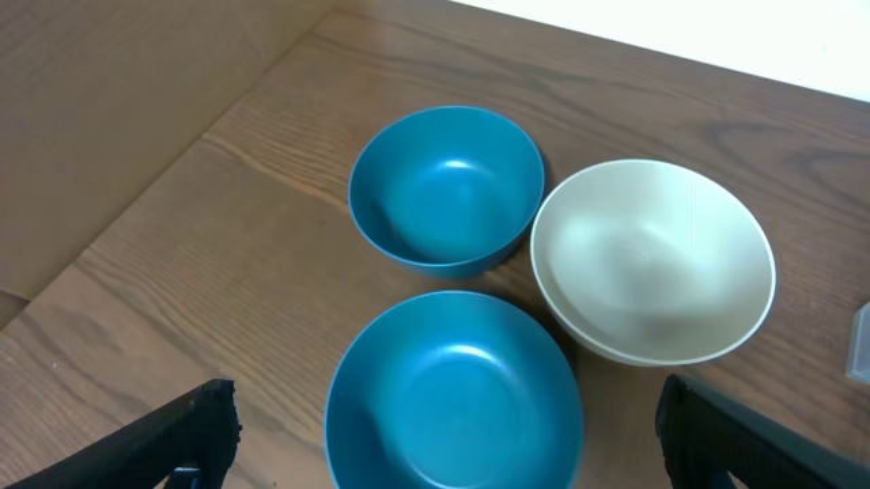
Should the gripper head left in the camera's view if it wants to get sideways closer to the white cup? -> no
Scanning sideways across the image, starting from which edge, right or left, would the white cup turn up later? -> left
